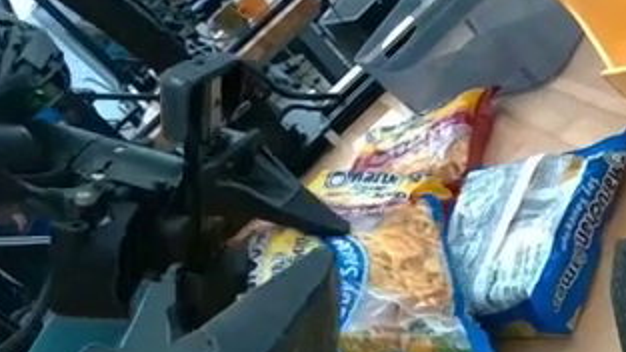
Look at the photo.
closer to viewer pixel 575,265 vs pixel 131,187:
Pixel 575,265.
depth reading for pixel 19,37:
40.5 cm.
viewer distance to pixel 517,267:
29.4 cm.
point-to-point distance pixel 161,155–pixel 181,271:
6.4 cm.
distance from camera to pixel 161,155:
37.2 cm.
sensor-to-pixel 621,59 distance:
40.6 cm.
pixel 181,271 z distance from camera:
36.7 cm.
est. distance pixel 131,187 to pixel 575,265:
22.7 cm.
